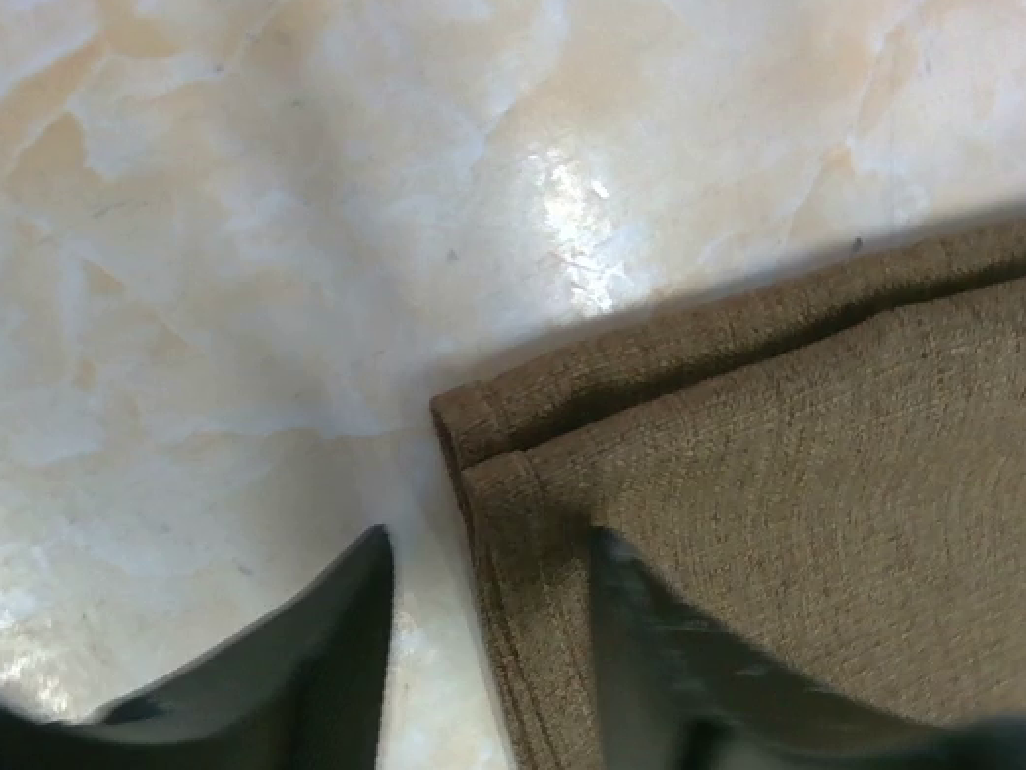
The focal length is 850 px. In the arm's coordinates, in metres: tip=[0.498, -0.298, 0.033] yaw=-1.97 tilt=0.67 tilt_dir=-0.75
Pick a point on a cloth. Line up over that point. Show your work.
Cloth: pixel (944, 457)
Spot straight below the gripper: (490, 549)
Offset right in the picture ≈ 0.097 m
Offset up in the picture ≈ 0.009 m
Picture right, in the arm's axes = (cos(yaw), sin(yaw)) = (cos(-1.97), sin(-1.97)) = (-0.389, -0.921)
Picture up, in the arm's axes = (-sin(yaw), cos(yaw)) = (0.921, -0.389)
Move = offset right × picture right + offset up × picture up = 0.097 × (-0.389, -0.921) + 0.009 × (0.921, -0.389) = (-0.029, -0.093) m
Target = tip + move = (0.498, -0.298) + (-0.029, -0.093) = (0.469, -0.391) m
Distance to move = √((-0.029)² + (-0.093)²) = 0.097 m
Lined up before moving (within 0.02 m)? 0.097 ≥ 0.02, so no
